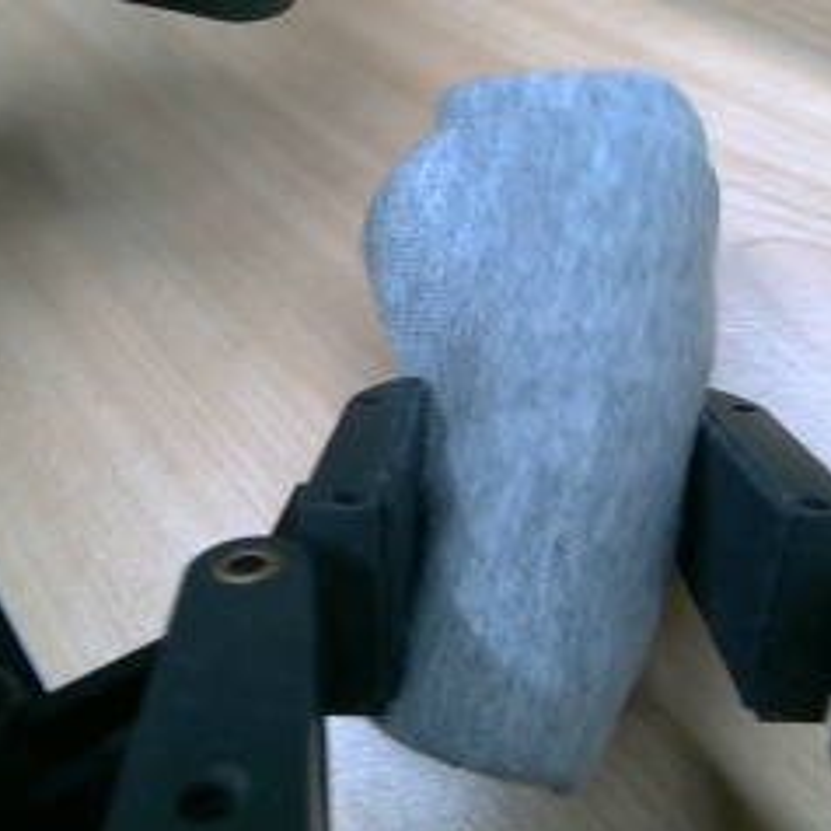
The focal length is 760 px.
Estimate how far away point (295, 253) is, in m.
0.16
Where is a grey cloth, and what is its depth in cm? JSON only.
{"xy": [542, 225], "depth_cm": 8.4}
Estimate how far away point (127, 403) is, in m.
0.15
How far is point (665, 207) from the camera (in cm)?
8.3
